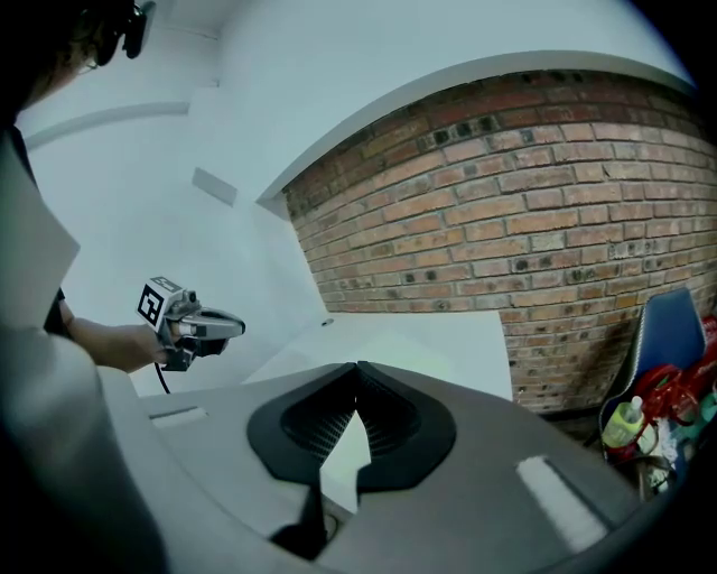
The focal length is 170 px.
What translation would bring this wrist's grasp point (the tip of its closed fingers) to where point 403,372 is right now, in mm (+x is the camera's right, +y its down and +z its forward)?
(33, -1, -19)

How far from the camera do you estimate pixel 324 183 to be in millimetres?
621

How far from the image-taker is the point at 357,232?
2.098ft

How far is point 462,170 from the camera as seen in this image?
37.9cm

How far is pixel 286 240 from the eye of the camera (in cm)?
79.2

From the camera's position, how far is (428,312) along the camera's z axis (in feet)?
2.01

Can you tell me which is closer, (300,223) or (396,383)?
(396,383)

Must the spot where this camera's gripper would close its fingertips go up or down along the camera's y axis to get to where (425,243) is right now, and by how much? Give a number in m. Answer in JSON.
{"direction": "up", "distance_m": 0.176}

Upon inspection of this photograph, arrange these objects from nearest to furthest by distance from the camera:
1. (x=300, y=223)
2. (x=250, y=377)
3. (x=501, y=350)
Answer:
(x=501, y=350) < (x=250, y=377) < (x=300, y=223)

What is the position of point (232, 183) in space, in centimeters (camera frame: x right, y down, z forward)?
(-55.4, -43.1, 57.4)

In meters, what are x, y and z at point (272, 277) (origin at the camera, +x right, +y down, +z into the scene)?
(-0.400, -0.018, 0.733)

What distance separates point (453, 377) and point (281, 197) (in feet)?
3.26

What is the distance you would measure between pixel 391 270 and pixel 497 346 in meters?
0.42

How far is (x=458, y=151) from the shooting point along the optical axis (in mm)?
360

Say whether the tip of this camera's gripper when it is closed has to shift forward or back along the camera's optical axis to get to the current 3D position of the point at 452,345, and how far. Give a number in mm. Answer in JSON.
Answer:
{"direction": "forward", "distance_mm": 317}

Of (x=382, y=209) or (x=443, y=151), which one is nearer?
(x=443, y=151)

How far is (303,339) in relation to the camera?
2.443 ft

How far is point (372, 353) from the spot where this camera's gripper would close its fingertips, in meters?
0.45

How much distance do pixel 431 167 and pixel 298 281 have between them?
2.454ft

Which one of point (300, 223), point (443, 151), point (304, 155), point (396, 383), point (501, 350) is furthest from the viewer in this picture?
point (300, 223)

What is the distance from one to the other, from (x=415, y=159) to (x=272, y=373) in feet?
2.91

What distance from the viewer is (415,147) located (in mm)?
413

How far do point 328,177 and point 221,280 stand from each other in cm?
65.7

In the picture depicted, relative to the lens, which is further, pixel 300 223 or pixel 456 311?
pixel 300 223

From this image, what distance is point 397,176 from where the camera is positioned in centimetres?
48.0

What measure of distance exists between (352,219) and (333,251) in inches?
7.11

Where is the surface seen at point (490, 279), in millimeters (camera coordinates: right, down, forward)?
(415, -5, 452)
